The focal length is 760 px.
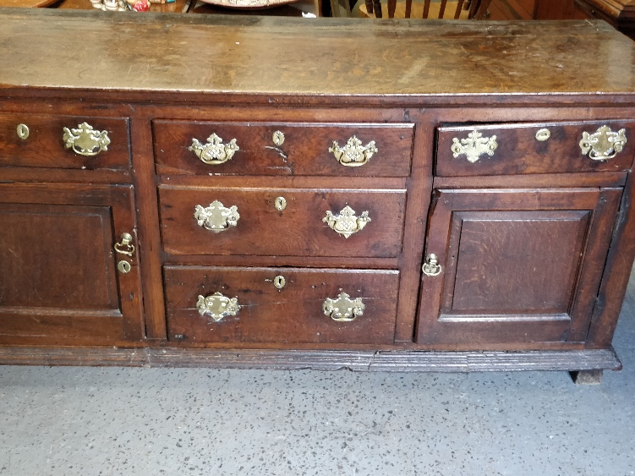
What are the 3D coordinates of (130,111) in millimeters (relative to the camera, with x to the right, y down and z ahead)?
(-396, -269, 1588)

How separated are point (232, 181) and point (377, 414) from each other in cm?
69

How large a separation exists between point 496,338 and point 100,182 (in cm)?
103

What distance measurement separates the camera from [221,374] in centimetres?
200

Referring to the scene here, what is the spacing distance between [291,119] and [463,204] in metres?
0.44

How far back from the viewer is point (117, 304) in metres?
1.83

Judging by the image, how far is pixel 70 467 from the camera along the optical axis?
5.54 feet

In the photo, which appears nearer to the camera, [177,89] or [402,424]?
[177,89]

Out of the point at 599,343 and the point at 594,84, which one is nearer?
the point at 594,84

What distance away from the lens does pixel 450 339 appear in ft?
6.27

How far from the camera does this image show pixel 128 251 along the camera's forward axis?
175cm

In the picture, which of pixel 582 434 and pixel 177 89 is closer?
pixel 177 89

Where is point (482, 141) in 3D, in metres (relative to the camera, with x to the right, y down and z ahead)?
(0.35, -0.21, 1.64)

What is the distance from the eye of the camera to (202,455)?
175 centimetres

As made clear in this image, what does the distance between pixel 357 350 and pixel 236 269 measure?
0.38 m

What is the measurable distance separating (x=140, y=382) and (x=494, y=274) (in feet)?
3.06

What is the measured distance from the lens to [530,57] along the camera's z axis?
1794 millimetres

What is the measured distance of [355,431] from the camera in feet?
6.02

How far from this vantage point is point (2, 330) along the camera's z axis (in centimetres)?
185

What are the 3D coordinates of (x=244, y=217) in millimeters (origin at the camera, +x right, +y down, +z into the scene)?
(-165, -46, 1717)

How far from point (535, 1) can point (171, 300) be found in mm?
1972
